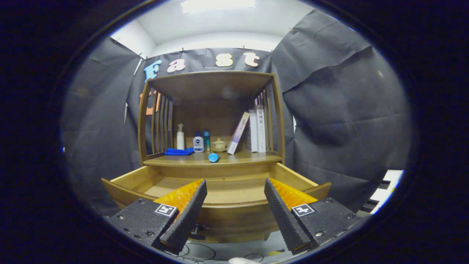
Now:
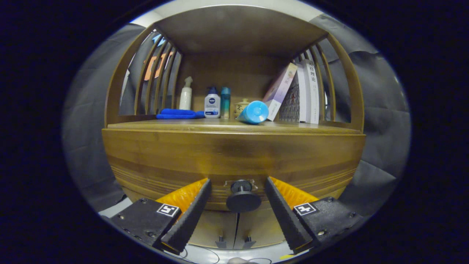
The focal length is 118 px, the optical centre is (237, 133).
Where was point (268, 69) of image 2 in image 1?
[235, 112]
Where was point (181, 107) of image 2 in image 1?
[178, 146]
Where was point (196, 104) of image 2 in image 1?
[188, 142]
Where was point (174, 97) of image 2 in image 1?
[172, 137]
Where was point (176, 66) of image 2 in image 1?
[170, 113]
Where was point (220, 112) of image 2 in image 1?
[204, 148]
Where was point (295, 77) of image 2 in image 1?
[248, 122]
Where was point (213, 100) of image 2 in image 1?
[198, 141]
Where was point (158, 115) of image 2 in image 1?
[165, 152]
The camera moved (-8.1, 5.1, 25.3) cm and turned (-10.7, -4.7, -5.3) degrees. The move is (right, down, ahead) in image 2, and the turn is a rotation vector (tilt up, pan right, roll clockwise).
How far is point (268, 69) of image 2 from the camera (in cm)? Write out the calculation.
Match in image 1: (235, 112)
Lens distortion: too large to triangulate
Estimated depth ≈ 46.7 cm
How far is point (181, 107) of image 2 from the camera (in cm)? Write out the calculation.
Match in image 1: (178, 146)
Lens distortion: too large to triangulate
Estimated depth ≈ 41.9 cm
